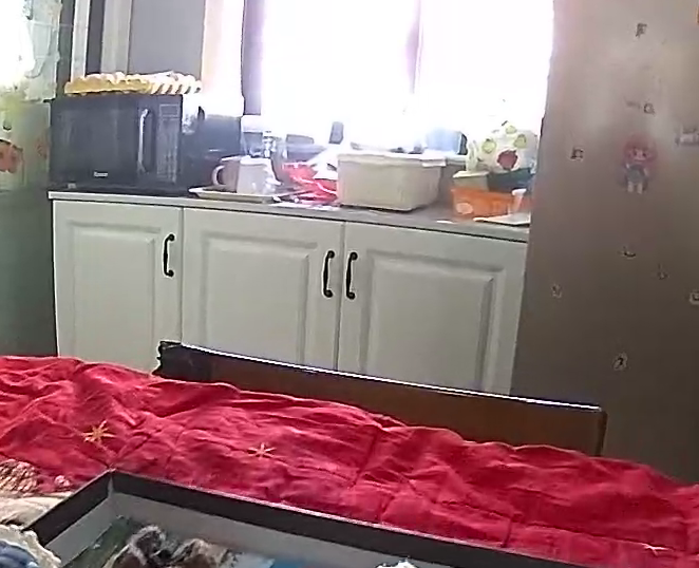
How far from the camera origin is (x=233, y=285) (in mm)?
2004

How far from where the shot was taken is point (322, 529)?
0.415m

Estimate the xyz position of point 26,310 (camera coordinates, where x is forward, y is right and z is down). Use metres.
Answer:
(2.304, -0.999, 0.056)

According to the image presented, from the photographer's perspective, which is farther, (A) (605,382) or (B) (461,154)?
(B) (461,154)

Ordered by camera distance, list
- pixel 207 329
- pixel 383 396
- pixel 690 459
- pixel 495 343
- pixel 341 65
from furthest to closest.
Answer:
1. pixel 341 65
2. pixel 207 329
3. pixel 495 343
4. pixel 690 459
5. pixel 383 396

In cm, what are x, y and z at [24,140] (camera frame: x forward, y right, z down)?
(221.4, -97.2, -45.8)

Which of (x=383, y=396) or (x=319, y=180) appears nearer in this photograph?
(x=383, y=396)

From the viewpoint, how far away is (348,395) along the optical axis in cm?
75.4

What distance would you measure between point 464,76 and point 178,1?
36.45 inches

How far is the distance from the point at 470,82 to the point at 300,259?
729 mm

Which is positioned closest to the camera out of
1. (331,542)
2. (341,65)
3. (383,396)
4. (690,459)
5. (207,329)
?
(331,542)

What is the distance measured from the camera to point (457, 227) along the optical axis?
1.791 meters

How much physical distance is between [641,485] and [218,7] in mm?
2132

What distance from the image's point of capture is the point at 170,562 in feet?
1.220

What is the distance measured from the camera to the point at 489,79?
2.154 m

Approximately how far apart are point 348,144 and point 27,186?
978 mm

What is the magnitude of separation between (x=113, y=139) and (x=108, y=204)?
17.9 centimetres

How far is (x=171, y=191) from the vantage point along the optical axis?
2.046 m

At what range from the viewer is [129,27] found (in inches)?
95.24

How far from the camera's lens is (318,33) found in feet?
7.606

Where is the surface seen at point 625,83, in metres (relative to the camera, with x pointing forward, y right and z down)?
(1.274, 0.466, -0.358)

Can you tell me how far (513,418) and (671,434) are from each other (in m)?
0.796

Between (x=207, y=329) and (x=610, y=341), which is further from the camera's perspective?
(x=207, y=329)
